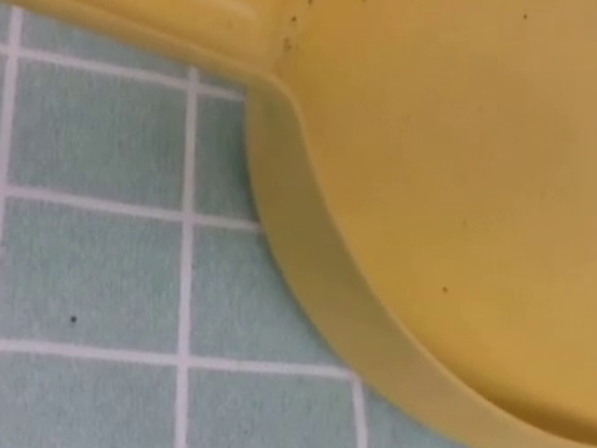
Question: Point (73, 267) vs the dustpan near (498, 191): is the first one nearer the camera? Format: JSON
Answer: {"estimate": true}

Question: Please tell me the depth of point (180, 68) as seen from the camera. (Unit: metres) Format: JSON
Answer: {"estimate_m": 0.340}

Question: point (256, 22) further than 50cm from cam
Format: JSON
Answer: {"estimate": false}

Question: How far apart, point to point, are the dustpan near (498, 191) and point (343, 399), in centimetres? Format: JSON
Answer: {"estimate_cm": 8.9}

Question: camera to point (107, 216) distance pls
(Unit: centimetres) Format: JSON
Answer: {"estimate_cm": 31.2}

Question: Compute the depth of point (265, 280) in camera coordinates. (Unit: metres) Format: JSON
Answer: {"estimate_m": 0.321}

